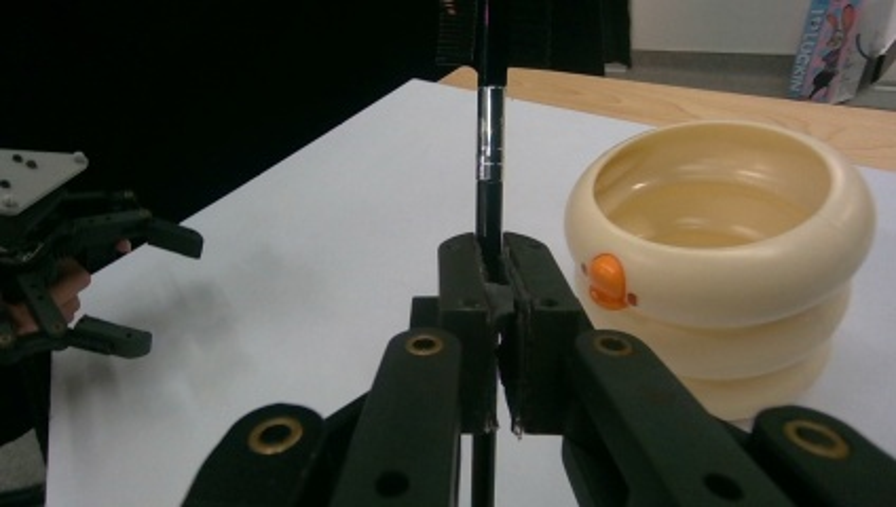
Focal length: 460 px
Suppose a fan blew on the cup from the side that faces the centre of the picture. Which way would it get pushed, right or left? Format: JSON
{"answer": "right"}
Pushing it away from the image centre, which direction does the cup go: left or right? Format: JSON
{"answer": "right"}
